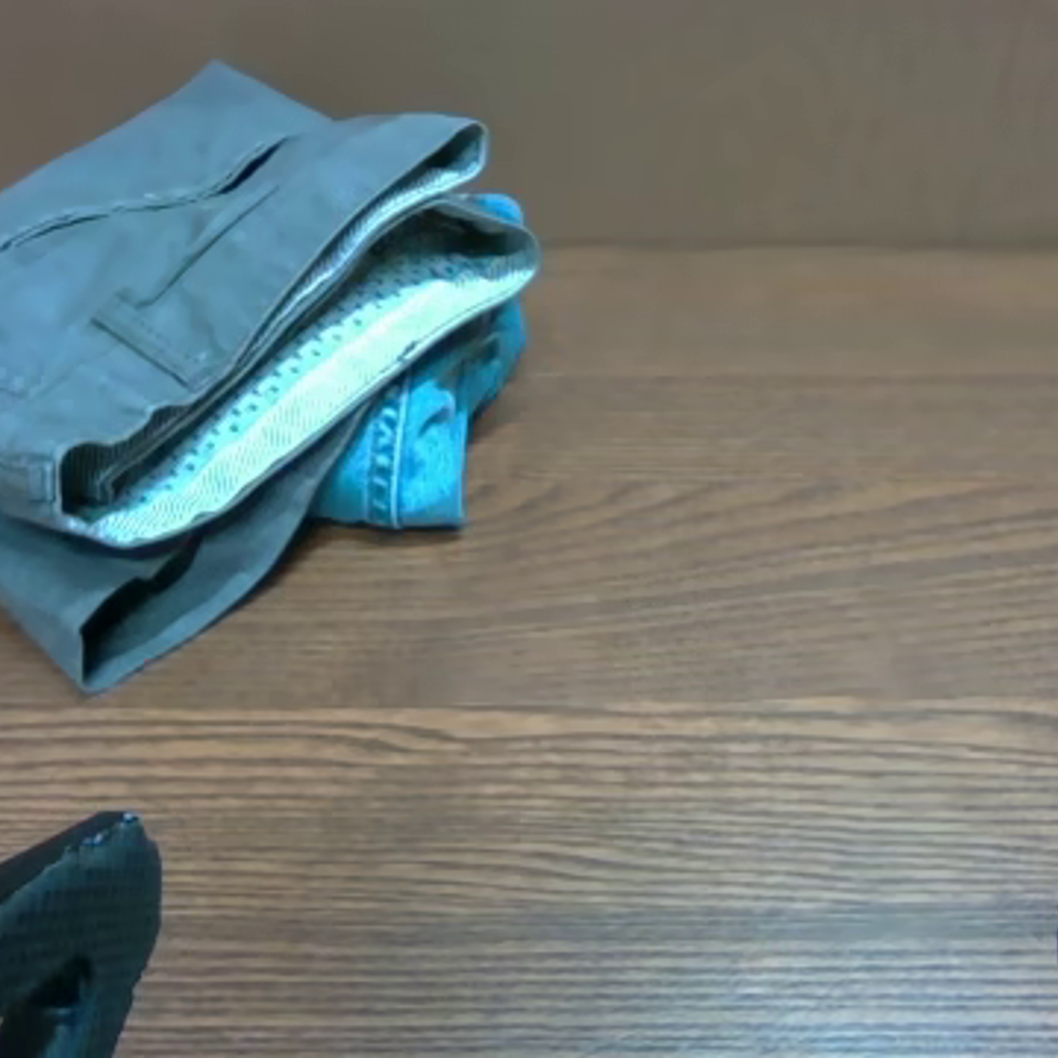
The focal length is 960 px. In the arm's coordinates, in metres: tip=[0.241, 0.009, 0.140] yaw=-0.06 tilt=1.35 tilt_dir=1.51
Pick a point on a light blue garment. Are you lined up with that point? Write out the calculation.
Light blue garment: at (395, 483)
Spot straight below the gripper: below the image
Error right in the image ≈ -0.082 m
Error up in the image ≈ 0.242 m
Image right, in the arm's axes = (cos(yaw), sin(yaw)) = (cos(-0.06), sin(-0.06)) = (0.998, -0.060)
Image up, in the arm's axes = (-sin(yaw), cos(yaw)) = (0.060, 0.998)
Move = error right × image right + error up × image up = -0.082 × (0.998, -0.060) + 0.242 × (0.060, 0.998) = (-0.067, 0.246) m
New position = tip + move = (0.241, 0.009) + (-0.067, 0.246) = (0.174, 0.255) m
Distance to move = √((-0.067)² + 0.246²) = 0.255 m
Lined up (within 0.02 m)? 0.255 ≥ 0.02, so no
